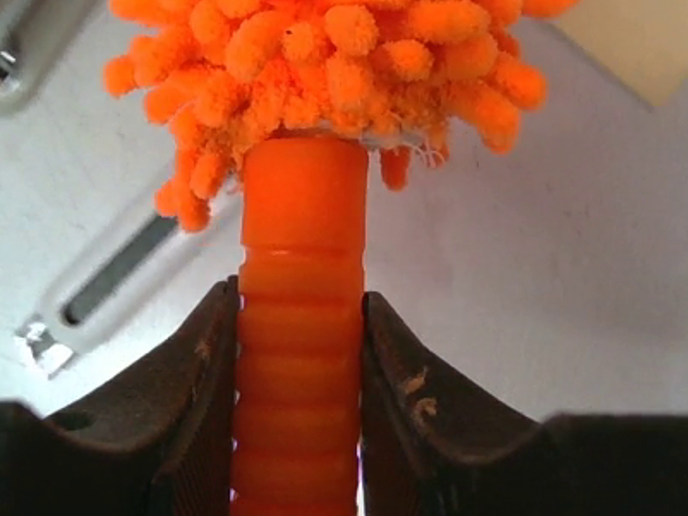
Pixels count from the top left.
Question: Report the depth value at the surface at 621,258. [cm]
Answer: 22.6 cm.

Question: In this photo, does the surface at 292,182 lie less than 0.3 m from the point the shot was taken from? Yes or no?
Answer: Yes.

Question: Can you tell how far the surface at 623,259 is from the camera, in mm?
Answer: 226 mm.

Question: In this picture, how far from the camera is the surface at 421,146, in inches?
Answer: 5.3 in.

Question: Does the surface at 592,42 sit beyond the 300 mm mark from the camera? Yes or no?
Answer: No.

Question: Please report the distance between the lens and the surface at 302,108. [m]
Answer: 0.115 m.

